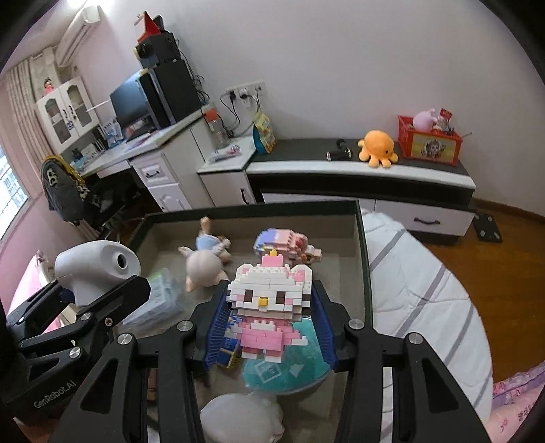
Question: Give me the depth of the spot at pixel (273, 266).
A: 108 mm B: 201 mm C: 376 mm D: 702 mm
Answer: A

Question: Guess how far the spot at pixel (129, 87) is from the lens.
A: 952 mm B: 553 mm
Answer: A

Question: Has the spot at pixel (208, 345) got more than 150 mm of space between it and the camera?
A: No B: Yes
Answer: A

Question: What's the distance from my viewpoint to the spot at pixel (313, 268)?
A: 430 mm B: 215 mm C: 107 mm
Answer: B

Question: Depth reading at the spot at pixel (420, 150)?
A: 5775 mm B: 2939 mm C: 761 mm D: 1496 mm
Answer: C

Question: what is distance of the spot at pixel (101, 225) to the camera
A: 4559 mm B: 2494 mm C: 1365 mm
Answer: C

Question: Is the spot at pixel (152, 158) out past 600 mm from the camera?
A: Yes B: No
Answer: A

